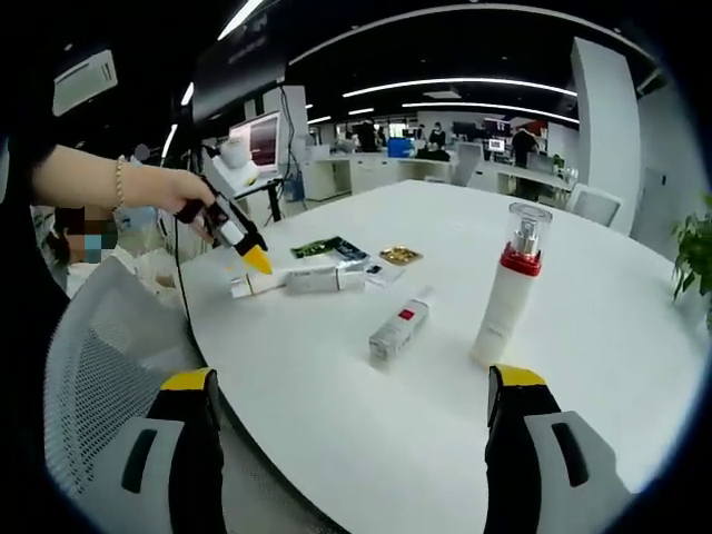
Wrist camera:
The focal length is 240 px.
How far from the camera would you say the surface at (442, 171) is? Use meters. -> 2.421 meters.
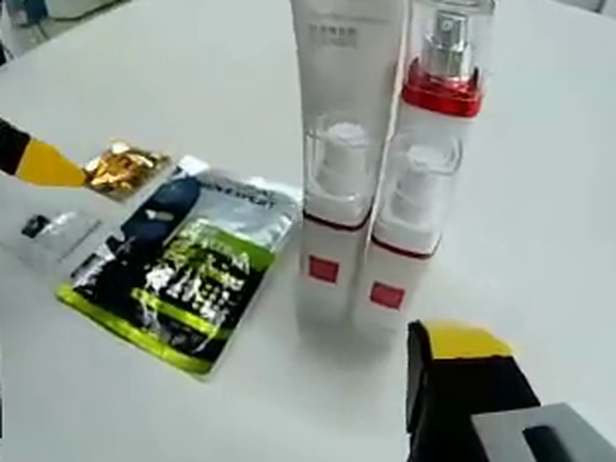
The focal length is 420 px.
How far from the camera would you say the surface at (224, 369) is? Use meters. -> 0.215 meters.
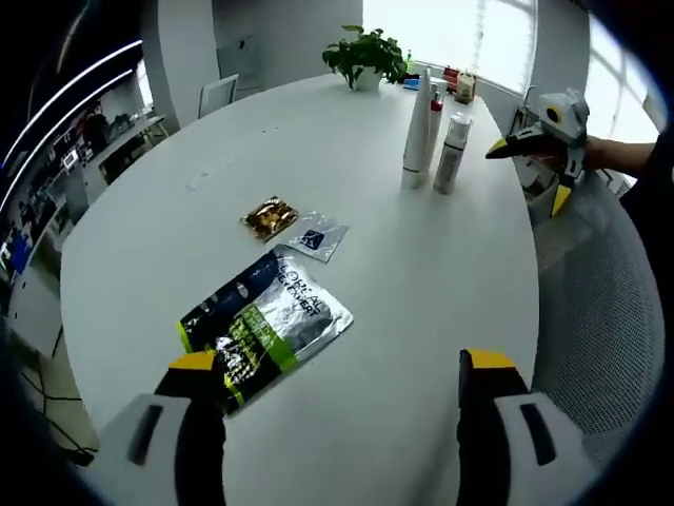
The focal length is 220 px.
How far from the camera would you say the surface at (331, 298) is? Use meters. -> 0.213 meters.
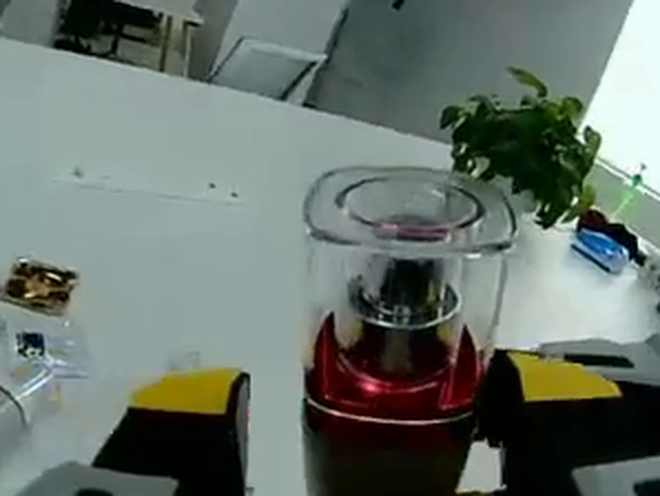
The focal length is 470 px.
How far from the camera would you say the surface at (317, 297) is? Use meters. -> 0.087 meters.
